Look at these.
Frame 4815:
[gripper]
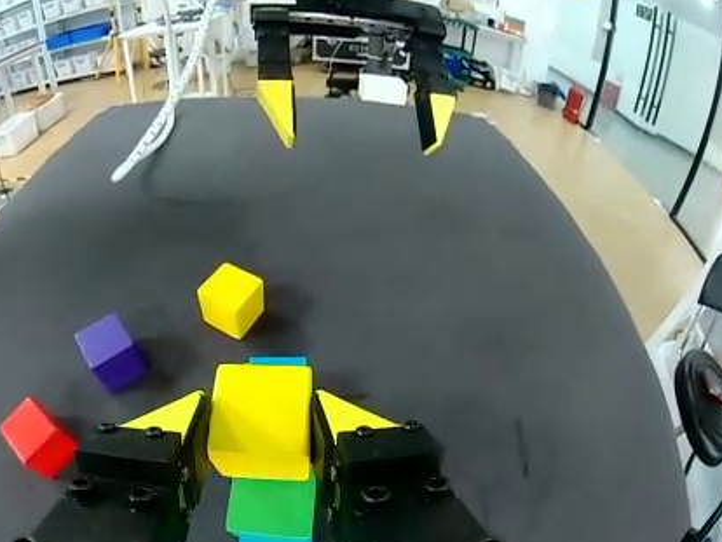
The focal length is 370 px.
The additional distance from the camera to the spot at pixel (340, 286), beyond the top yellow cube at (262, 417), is 17.4 cm.
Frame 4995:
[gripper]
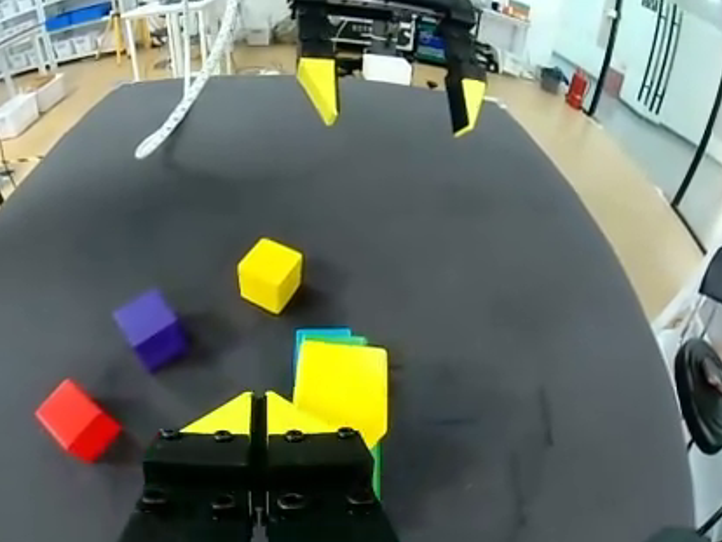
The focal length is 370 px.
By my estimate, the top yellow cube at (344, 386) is 11.3 cm from the camera.
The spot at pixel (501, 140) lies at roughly 47.2 cm from the camera.
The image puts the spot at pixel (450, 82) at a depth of 22.3 cm.
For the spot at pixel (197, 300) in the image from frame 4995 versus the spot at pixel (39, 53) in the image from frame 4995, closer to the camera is the spot at pixel (197, 300) in the image from frame 4995.
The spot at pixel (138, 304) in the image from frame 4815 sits 22.4 cm from the camera.
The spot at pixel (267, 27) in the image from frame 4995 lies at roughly 319.8 cm from the camera.
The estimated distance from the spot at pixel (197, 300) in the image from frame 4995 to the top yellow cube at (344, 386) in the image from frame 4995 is 15.4 cm.
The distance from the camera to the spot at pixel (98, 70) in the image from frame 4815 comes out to 301.6 cm.
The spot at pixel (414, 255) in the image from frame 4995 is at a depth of 28.9 cm.
